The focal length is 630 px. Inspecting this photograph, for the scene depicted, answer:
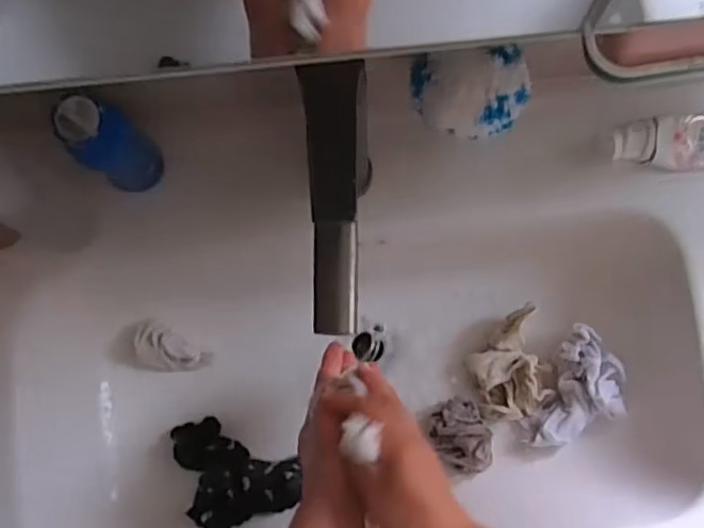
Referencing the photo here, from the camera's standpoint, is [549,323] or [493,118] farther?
[549,323]

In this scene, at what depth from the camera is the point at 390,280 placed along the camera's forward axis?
665 mm

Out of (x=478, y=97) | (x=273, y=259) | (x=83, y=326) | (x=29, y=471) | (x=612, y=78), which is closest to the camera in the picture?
(x=612, y=78)

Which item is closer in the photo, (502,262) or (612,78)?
(612,78)

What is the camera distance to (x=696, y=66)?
15.61 inches

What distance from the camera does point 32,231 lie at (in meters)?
0.564

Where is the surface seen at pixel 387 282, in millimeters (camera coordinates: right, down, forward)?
(40, 23, 666)

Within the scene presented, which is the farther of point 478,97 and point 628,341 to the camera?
point 628,341

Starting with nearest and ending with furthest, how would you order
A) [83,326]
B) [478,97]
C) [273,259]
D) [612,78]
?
[612,78] → [478,97] → [83,326] → [273,259]

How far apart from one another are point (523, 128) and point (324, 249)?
0.265m

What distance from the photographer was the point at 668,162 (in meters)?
0.556

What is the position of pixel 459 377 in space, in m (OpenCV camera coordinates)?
(0.115, 0.121, 0.641)

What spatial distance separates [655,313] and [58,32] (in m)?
0.604

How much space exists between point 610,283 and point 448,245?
0.543 ft

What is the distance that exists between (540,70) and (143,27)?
14.60 inches

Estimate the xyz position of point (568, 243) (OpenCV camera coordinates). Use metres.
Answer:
(0.215, -0.019, 0.609)

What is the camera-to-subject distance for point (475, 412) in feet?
2.001

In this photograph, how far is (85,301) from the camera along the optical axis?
0.598 meters

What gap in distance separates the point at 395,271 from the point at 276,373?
0.165m

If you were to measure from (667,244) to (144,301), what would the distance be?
493 millimetres

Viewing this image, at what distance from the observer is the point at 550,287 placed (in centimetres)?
62.4

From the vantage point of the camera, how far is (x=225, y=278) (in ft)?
2.133

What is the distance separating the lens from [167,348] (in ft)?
2.077
